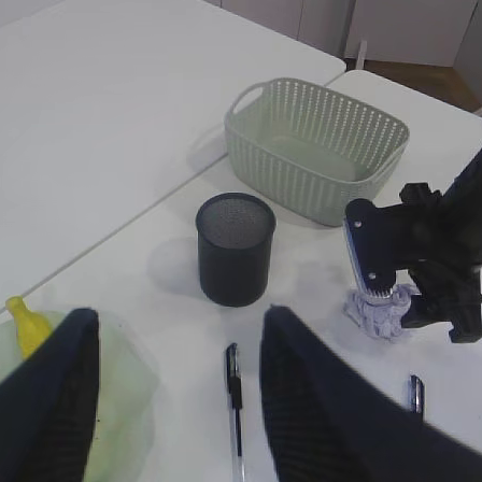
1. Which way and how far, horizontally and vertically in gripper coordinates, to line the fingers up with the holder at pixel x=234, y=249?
5.9 centimetres right, 15.5 centimetres down.
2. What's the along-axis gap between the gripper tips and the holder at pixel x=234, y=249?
37.2 centimetres.
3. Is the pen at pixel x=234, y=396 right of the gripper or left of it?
Right.
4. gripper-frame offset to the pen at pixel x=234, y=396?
5.8 centimetres right, 28.7 centimetres down, 31.6 centimetres forward.
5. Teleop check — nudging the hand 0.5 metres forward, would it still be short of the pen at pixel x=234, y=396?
No.
